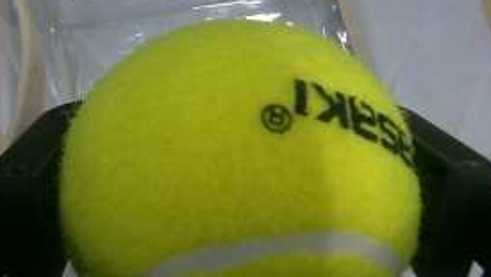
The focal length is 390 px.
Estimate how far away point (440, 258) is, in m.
0.079
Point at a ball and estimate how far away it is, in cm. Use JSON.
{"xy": [238, 188], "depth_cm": 5.8}
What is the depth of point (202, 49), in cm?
7.0
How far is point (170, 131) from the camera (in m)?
0.061
